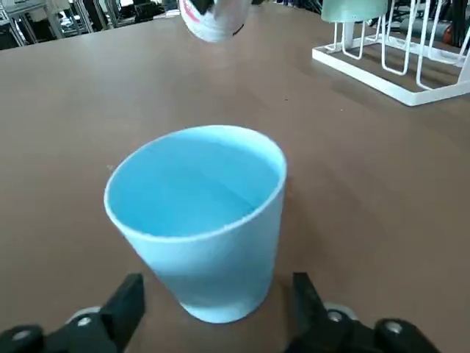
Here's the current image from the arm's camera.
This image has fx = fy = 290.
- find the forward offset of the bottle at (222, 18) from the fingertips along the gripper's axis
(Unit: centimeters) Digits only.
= 12.2
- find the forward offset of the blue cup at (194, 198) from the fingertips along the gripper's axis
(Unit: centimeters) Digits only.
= 1.3
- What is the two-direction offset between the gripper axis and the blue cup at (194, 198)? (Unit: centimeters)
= 1.5 to the left, then 4.1 up
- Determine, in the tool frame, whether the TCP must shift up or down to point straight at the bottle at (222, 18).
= up
